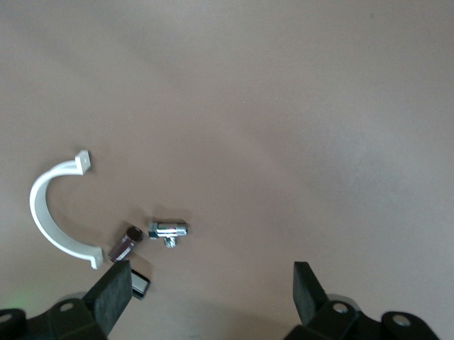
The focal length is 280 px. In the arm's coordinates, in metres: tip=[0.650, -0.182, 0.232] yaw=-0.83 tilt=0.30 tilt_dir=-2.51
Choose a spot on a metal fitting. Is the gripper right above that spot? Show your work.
Metal fitting: at (164, 230)
Where the gripper would land: (227, 153)
Gap right in the picture ≈ -0.097 m
Gap up in the picture ≈ -0.118 m
Picture right, in the arm's axes = (cos(yaw), sin(yaw)) = (cos(-0.83), sin(-0.83)) = (0.675, -0.738)
Picture up, in the arm's axes = (-sin(yaw), cos(yaw)) = (0.738, 0.675)
Move = gap right · picture right + gap up · picture up = -0.097 · (0.675, -0.738) + (-0.118) · (0.738, 0.675) = (-0.153, -0.008) m
New position = tip + move = (0.650, -0.182) + (-0.153, -0.008) = (0.497, -0.190) m
Distance to move = √((-0.153)² + (-0.008)²) = 0.153 m
Lined up (within 0.02 m)? 0.153 ≥ 0.02, so no
